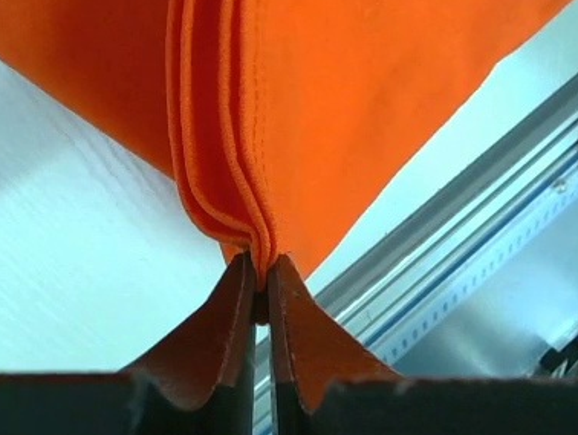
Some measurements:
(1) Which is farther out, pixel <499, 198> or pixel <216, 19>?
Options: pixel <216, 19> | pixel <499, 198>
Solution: pixel <499, 198>
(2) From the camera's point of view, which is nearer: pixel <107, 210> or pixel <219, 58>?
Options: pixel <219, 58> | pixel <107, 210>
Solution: pixel <219, 58>
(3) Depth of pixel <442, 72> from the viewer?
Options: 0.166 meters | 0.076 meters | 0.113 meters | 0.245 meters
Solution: 0.245 meters
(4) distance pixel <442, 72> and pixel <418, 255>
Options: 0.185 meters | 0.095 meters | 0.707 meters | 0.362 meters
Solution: 0.185 meters
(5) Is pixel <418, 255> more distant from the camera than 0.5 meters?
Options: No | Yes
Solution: No
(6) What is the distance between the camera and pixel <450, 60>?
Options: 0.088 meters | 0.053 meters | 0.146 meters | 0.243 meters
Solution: 0.243 meters
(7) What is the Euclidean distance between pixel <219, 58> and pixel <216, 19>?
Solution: 0.010 meters
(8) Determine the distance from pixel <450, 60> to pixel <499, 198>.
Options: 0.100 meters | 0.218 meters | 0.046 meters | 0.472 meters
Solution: 0.218 meters
